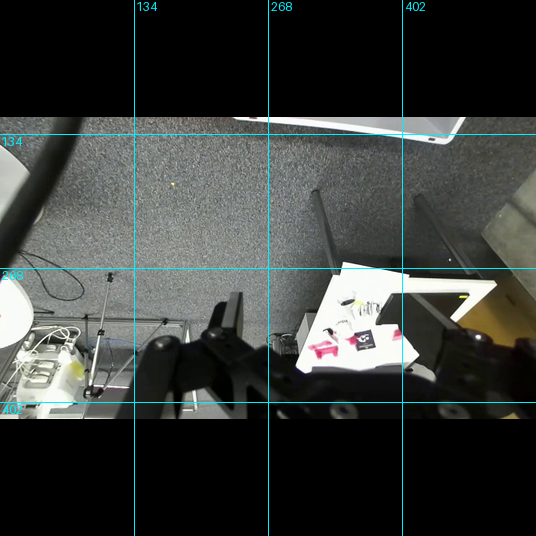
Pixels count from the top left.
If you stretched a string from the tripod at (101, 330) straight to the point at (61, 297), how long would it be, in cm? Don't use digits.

Sixty-three centimetres.

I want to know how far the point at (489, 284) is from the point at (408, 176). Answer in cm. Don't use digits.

Seventy-four centimetres.

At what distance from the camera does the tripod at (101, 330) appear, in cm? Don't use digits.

Two hundred seven centimetres.

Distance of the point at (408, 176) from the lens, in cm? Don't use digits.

One hundred sixty-eight centimetres.

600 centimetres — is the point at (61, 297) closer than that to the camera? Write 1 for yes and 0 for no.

1

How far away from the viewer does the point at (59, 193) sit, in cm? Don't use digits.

One hundred sixty-eight centimetres.

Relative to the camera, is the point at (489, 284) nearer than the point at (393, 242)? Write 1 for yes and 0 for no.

1

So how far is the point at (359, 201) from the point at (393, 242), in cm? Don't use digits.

Fifty centimetres.

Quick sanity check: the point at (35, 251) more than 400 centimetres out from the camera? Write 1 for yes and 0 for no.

0

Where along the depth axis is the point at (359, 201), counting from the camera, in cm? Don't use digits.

One hundred eighty centimetres.

